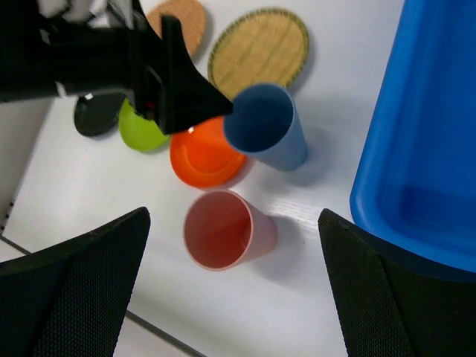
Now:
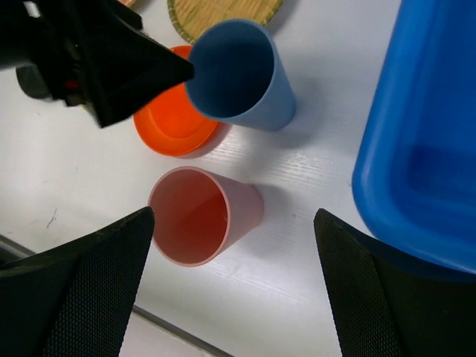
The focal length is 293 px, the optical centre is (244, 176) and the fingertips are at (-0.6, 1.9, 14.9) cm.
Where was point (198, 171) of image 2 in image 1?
[231, 192]
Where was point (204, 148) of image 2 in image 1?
[230, 182]
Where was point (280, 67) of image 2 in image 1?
[297, 119]
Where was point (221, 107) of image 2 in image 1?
[248, 146]
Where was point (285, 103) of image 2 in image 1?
[299, 148]
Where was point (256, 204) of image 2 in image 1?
[272, 231]
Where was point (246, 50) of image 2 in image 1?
[271, 105]
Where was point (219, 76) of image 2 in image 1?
[248, 123]
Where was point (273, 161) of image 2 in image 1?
[287, 197]
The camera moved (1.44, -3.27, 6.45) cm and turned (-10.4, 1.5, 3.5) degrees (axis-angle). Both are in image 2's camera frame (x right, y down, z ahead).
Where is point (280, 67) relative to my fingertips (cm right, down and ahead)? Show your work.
Match in image 1: (297, 119)
Lens distortion: small
Without the rotation = (297, 119) rotated by (10.4, -1.5, -3.5) degrees = (286, 58)
Disparity in y = 58 - 67 = -9 px, too small to triangulate
Estimated depth ≈ 24.0 cm
Right of the camera = (x - centre x) · depth / focal length = (280 - 244) · 24.0 / 293 = 2.9 cm
Down from the camera = (y - centre y) · depth / focal length = (67 - 176) · 24.0 / 293 = -8.9 cm
From the fingertips = (right, down, depth) - fingertips = (2.9, -8.9, 24.0) - (-0.6, 1.9, 14.9) = (3.5, -10.8, 9.1) cm
Would the fingertips close on that exact spot? no
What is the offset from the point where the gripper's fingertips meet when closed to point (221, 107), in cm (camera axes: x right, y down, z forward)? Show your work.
Match in image 1: (248, 146)
Lens distortion: small
Without the rotation = (248, 146) rotated by (10.4, -1.5, -3.5) degrees = (237, 91)
Disparity in x = 237 - 221 = 16 px
Pixels from centre = 237 - 244 = -7 px
Depth = (focal length · move right - pixels from centre · move ahead) / disparity = (293 · 1.44 - (-7) · 6.45) / 16 = (421.92 - (-45.15)) / 16 = 467.07 / 16 = 29.2 cm
Right of the camera = (x - centre x) · depth / focal length = (221 - 244) · 29.2 / 293 = -2.3 cm
Down from the camera = (y - centre y) · depth / focal length = (107 - 176) · 29.2 / 293 = -6.9 cm
From the fingertips = (right, down, depth) - fingertips = (-2.3, -6.9, 29.2) - (-0.6, 1.9, 14.9) = (-1.7, -8.8, 14.3) cm
Would the fingertips close on that exact spot? no
